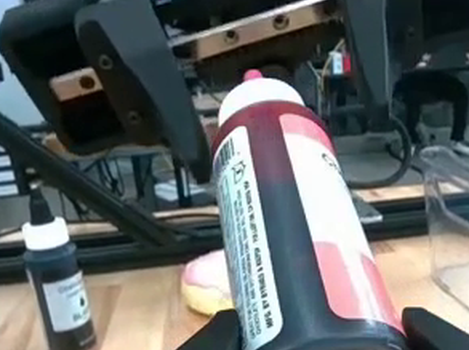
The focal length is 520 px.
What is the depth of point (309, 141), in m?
0.124
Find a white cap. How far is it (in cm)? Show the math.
Location: (47, 237)
Edge pixels: (25, 238), (67, 231)
Size in the image = sqrt((67 - 25)^2 + (238 - 231)^2) = 43 px
Actual size: about 2.7 cm
Depth = focal length * actual size / size in the image = 520 * 2.7 / 43 = 32.7 cm
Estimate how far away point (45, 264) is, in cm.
33.9
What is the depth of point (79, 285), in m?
0.358
